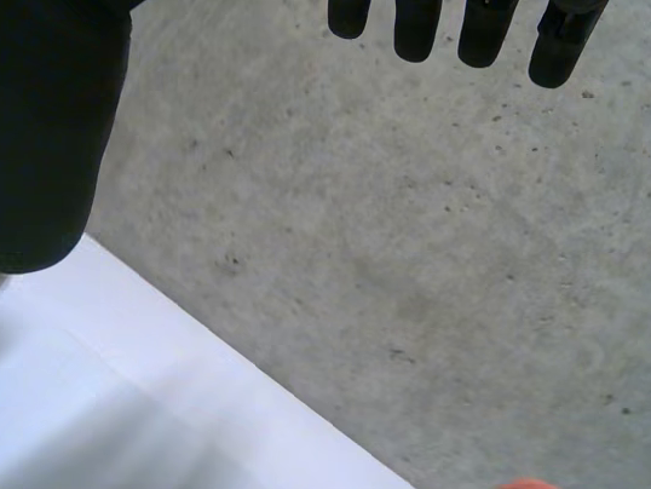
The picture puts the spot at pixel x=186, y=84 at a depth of 0.51 m.
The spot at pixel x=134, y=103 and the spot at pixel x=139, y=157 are 0.06 m apart.
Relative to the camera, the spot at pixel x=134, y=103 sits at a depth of 0.52 m.
